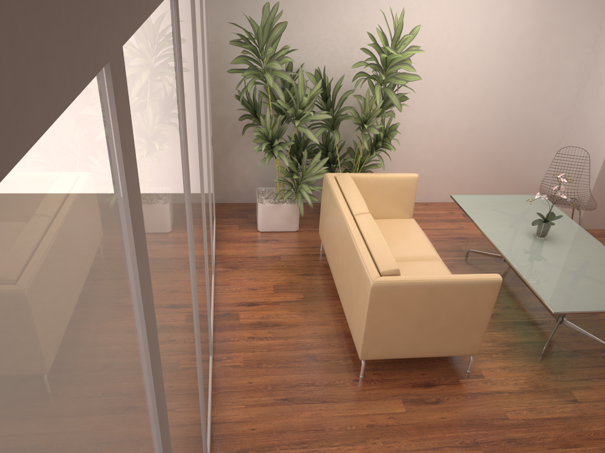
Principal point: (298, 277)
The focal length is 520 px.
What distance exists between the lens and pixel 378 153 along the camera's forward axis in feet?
18.1

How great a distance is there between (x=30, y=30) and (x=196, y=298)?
1.75 m

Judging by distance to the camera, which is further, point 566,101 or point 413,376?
point 566,101

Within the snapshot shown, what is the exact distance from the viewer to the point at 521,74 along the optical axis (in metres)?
5.47

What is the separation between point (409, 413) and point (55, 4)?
327 cm

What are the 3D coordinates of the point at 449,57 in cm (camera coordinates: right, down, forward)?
(153, -223, 528)

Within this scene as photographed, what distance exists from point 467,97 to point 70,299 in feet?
18.9

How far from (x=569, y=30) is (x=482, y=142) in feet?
4.34

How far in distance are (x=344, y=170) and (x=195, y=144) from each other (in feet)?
10.6

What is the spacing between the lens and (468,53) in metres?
5.29

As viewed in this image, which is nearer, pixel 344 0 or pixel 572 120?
pixel 344 0

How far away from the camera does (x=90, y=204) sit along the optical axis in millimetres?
543

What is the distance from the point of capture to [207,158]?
377 centimetres

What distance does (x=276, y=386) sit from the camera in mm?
3498

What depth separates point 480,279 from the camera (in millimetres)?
3281

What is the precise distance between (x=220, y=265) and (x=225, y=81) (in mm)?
1874

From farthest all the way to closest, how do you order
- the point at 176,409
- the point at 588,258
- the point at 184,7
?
1. the point at 588,258
2. the point at 184,7
3. the point at 176,409

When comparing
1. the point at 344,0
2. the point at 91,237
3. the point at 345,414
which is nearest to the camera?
the point at 91,237

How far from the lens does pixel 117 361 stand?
0.66m

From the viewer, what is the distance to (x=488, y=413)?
339 cm

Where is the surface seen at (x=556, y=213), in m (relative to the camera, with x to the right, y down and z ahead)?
(2.34, -0.58, 4.74)

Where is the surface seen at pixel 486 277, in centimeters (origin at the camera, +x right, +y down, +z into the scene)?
(119, 0, 329)

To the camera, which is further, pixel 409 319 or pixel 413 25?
pixel 413 25
